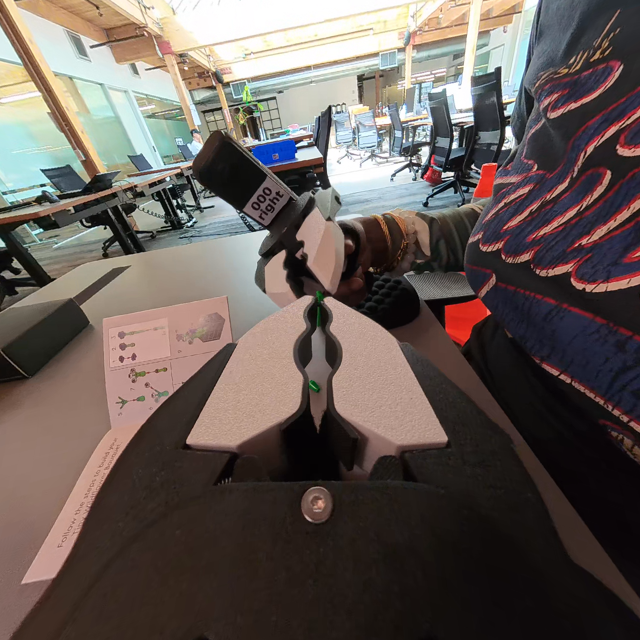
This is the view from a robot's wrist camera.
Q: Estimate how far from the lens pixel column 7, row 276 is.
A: About 284.6 centimeters
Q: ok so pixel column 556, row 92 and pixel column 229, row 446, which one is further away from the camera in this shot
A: Pixel column 556, row 92
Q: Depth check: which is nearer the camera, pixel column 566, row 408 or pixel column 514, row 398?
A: Pixel column 566, row 408
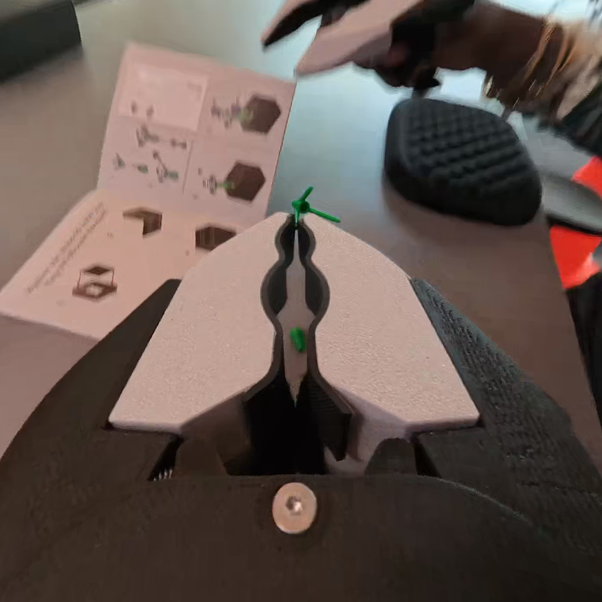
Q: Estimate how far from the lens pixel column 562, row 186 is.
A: About 44.9 centimeters
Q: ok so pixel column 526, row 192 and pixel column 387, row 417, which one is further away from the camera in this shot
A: Pixel column 526, row 192
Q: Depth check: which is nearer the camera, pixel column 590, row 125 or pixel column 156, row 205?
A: Pixel column 156, row 205
